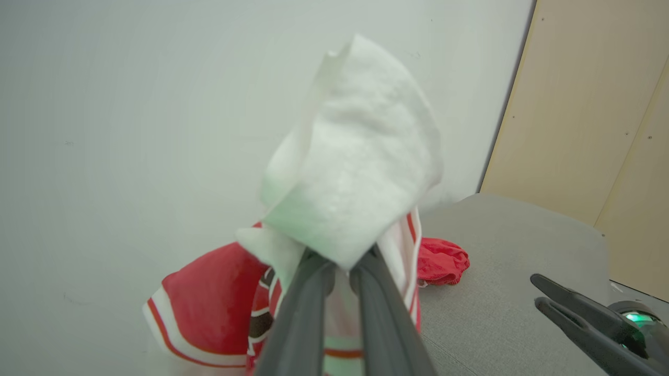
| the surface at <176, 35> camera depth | 37.0 cm |
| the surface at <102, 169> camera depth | 36.1 cm |
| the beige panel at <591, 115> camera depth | 103.9 cm |
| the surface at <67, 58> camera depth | 29.9 cm |
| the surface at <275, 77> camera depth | 49.9 cm |
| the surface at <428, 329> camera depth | 46.7 cm |
